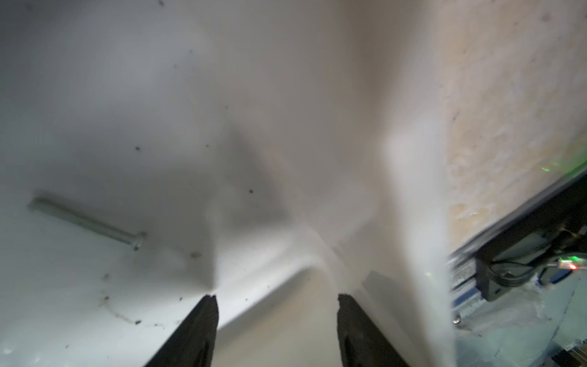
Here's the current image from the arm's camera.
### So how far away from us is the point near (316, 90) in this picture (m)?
around 0.080 metres

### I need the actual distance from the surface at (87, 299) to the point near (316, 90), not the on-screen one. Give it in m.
around 0.121 metres

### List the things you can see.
White basin-like surface, thin rod, dark specks, two gripper fingertips, tan surface, dark device with lights, clear plastic

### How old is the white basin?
Can't tell from the photo.

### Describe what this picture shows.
A gripper's two dark fingertips reach over a white, basin-like surface with dark specks and a thin greyish rod on it, beside a tan speckled surface and some clutter.

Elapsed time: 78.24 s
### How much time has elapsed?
The elapsed time is 78.24 seconds.

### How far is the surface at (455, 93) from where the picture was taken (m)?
around 0.102 metres

